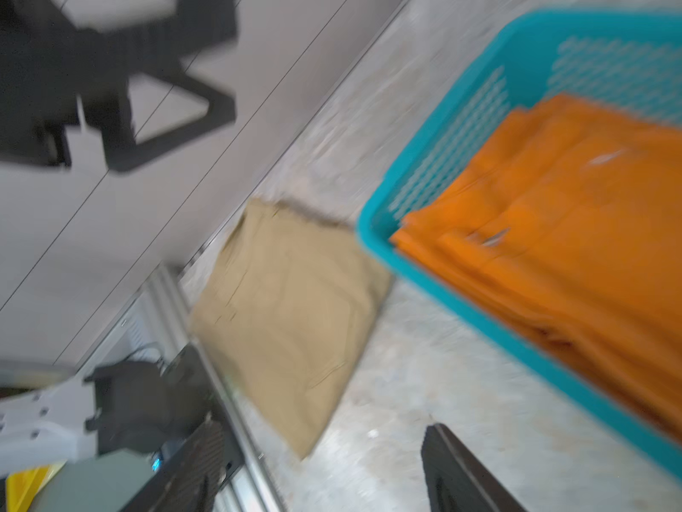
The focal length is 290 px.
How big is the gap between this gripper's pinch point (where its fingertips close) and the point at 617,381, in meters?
0.24

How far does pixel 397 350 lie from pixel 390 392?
0.04 m

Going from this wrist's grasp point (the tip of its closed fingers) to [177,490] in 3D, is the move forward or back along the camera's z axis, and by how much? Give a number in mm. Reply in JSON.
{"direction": "back", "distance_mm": 29}

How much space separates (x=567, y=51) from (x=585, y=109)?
0.181ft

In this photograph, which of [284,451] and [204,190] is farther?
[204,190]

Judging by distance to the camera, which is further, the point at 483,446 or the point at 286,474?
the point at 286,474

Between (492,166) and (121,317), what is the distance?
69.9 centimetres

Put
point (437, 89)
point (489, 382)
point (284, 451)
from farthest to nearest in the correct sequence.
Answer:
point (437, 89) > point (284, 451) > point (489, 382)

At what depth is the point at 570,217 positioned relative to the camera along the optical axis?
0.27 meters

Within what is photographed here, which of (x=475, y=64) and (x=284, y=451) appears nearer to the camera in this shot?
(x=475, y=64)

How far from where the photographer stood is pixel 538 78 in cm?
30.2

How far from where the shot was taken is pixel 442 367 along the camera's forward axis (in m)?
0.31

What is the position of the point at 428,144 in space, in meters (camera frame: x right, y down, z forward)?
(0.083, -0.100, 0.283)

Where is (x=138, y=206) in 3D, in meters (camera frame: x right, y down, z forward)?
(-0.358, -0.082, 0.487)

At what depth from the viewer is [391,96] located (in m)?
0.48

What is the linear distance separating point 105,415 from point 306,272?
25.8cm

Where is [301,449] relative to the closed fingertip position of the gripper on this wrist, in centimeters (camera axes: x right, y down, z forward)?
(-4.3, 16.1, 23.8)

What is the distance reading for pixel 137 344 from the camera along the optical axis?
0.52m

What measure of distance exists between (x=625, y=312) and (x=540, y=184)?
121 mm

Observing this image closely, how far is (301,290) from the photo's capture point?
38.7 cm

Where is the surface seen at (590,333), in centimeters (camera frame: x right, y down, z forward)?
(19.5, 5.6, 23.4)

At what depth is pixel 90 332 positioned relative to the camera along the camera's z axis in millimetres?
555

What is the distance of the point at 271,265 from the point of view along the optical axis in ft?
1.39

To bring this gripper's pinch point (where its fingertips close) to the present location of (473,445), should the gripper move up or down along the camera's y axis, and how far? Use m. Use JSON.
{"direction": "down", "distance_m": 0.113}

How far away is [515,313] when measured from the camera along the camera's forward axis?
25.6cm

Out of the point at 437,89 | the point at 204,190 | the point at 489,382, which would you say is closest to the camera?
the point at 489,382

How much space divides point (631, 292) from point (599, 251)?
0.115 ft
